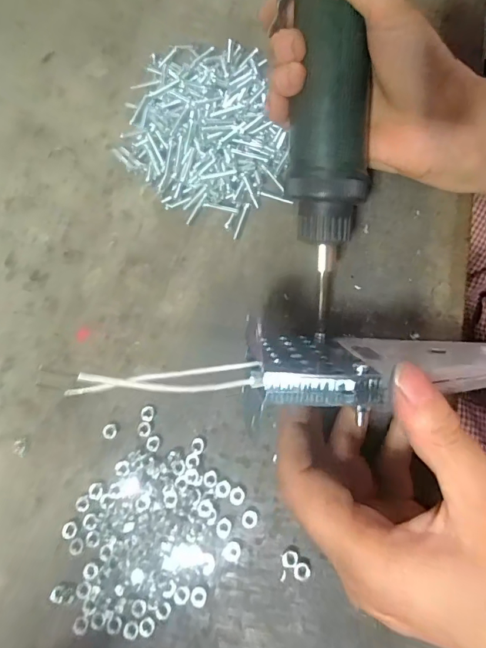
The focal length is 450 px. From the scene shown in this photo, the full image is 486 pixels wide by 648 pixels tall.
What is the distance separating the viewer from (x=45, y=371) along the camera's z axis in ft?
0.884

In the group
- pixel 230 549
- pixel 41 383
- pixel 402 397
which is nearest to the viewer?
pixel 402 397

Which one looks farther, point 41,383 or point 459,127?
point 41,383

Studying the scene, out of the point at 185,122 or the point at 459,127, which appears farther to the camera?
the point at 185,122

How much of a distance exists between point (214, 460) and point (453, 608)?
0.121 meters

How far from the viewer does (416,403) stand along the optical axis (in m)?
0.167

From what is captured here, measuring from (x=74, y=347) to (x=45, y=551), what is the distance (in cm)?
9.5

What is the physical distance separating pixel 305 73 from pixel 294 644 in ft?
0.844

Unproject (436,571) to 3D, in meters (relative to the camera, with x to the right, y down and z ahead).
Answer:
(0.065, 0.077, 0.165)

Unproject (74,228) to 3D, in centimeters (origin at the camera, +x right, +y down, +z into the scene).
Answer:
(-10.0, -6.2, 27.5)

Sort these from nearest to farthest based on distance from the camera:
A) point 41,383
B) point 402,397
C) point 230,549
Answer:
1. point 402,397
2. point 230,549
3. point 41,383

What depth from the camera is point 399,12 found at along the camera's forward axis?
161mm

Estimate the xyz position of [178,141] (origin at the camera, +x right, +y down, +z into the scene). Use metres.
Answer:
(-0.038, -0.112, 0.254)

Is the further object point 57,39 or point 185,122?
point 57,39

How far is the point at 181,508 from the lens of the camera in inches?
9.66

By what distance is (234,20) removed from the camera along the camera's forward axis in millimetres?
271

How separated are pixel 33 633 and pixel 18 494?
0.058m

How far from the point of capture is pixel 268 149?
250 millimetres

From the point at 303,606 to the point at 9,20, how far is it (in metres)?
0.405

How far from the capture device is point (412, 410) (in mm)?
167

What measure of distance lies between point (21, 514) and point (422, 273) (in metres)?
0.240

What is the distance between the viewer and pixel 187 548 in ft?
0.801

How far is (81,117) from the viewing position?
0.924 ft
